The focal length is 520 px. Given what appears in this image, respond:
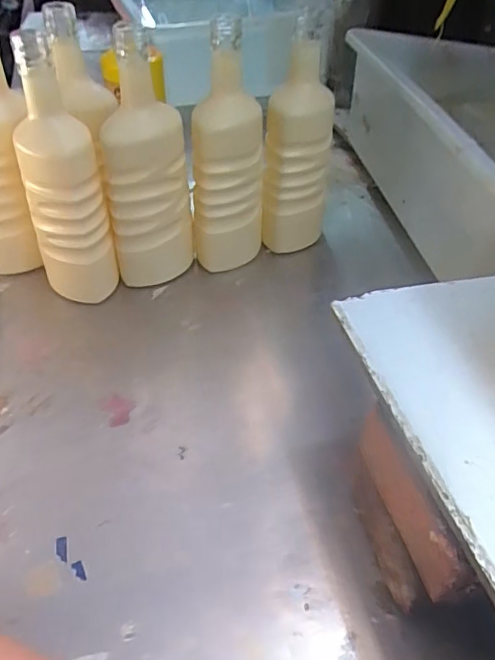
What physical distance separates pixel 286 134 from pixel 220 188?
0.286 feet

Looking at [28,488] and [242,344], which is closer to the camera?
[28,488]

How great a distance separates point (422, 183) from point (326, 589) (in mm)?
447

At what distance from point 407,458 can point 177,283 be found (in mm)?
371

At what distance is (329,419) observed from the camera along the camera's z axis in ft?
1.549

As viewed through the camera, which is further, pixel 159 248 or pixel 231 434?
pixel 159 248

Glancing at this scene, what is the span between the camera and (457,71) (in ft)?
2.484

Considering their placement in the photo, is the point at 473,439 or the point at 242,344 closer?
the point at 473,439

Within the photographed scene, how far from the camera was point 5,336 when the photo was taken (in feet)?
1.742

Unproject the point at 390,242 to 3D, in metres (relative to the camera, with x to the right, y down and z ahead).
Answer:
(0.191, -0.117, 0.701)

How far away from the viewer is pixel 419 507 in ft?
1.002

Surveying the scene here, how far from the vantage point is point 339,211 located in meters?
0.737

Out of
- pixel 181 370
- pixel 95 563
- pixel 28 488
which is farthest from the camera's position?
pixel 181 370

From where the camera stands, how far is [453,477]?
298 millimetres

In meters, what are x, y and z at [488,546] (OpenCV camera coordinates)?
(0.124, 0.111, 0.269)

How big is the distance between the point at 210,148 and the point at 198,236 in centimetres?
11.0

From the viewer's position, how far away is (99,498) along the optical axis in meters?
0.413

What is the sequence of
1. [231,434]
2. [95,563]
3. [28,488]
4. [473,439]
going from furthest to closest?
1. [231,434]
2. [28,488]
3. [95,563]
4. [473,439]

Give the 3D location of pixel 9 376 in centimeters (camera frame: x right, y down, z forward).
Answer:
(-22.3, 4.3, 49.0)

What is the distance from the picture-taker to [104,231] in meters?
0.541

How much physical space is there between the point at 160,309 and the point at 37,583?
30.0 cm

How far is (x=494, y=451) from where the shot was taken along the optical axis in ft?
1.013

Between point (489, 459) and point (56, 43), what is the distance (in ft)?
1.540
